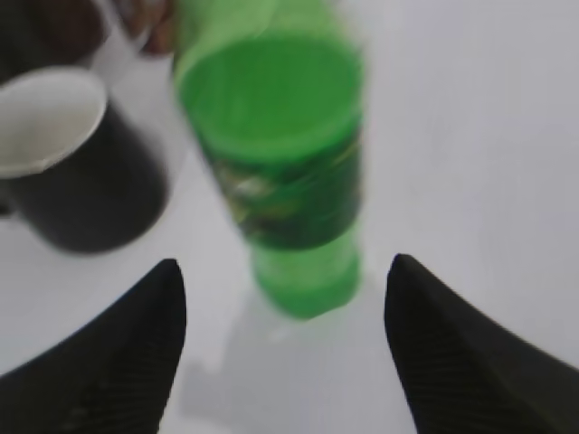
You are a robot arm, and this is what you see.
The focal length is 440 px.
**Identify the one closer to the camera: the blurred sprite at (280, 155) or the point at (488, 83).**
blurred sprite at (280, 155)

